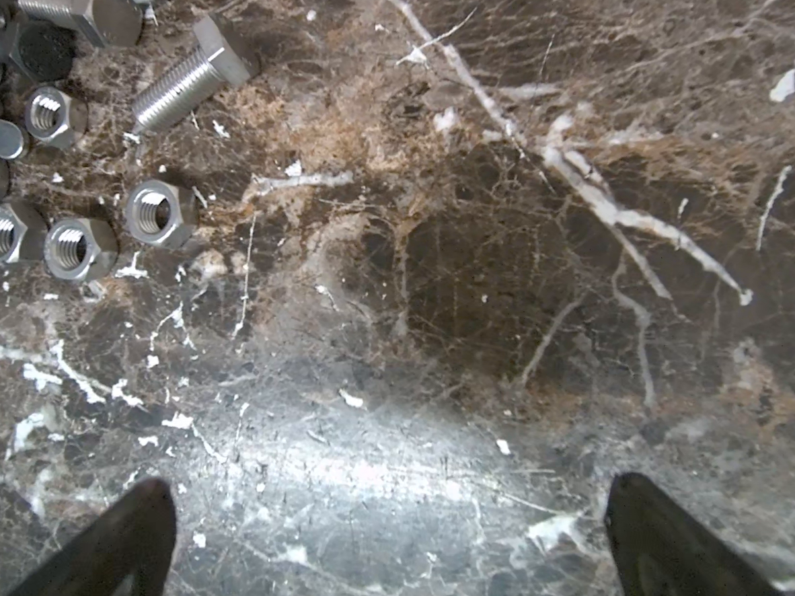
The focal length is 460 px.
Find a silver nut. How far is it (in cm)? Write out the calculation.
Location: (81, 250)
Edge pixels: (44, 250), (118, 250)
Apparent size = 118 - 44 = 74 px
Actual size ≈ 2.9 cm
Distance from the camera = focal length × actual size / apparent size = 460 × 2.9 / 74 = 18.0 cm
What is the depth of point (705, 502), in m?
0.151
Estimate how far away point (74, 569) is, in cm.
6.9
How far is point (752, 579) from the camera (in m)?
0.066
